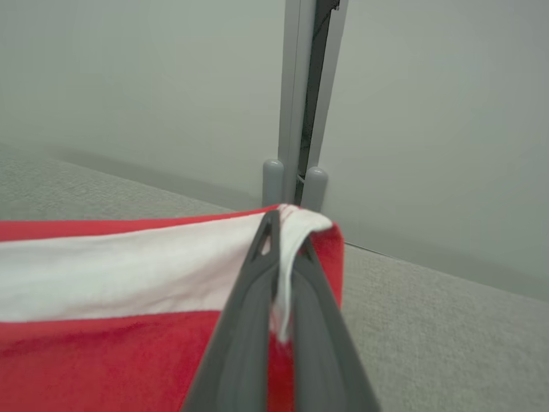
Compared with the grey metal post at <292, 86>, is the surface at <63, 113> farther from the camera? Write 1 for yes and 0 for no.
1
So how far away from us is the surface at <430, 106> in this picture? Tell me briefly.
35.0 cm or so.
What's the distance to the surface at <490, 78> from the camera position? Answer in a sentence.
The depth is 31.0 cm.
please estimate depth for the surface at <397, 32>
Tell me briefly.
Roughly 31.7 cm from the viewpoint.
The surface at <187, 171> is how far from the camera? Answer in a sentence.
The depth is 54.5 cm.
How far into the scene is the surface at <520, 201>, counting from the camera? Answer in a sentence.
It's roughly 37.5 cm from the lens.
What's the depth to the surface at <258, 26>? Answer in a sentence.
The depth is 35.5 cm.
